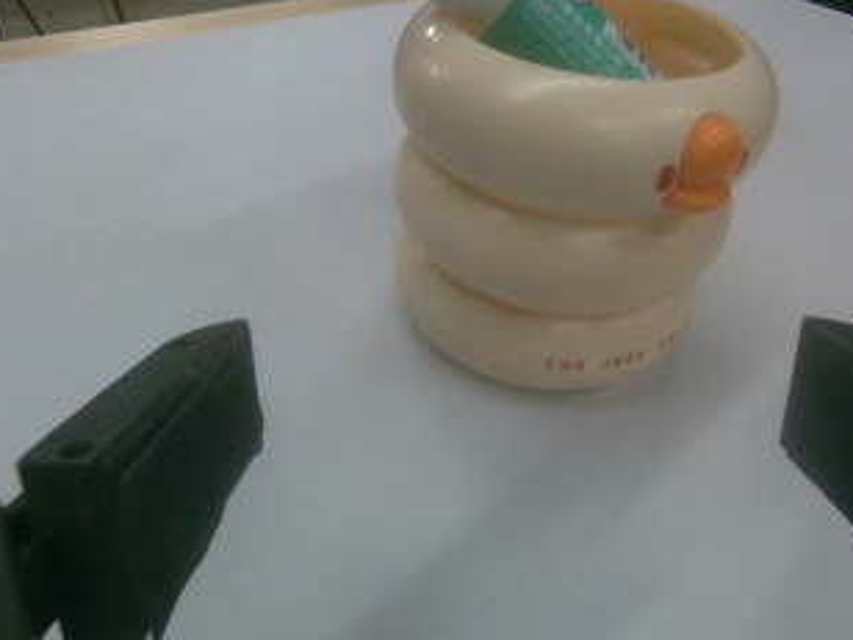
> How far away does the small orange beak at pixel [704, 164] sit from the point where this was shot?
12.8 cm.
> From end to end, how long is the small orange beak at pixel [704, 164]?
2.0 cm.
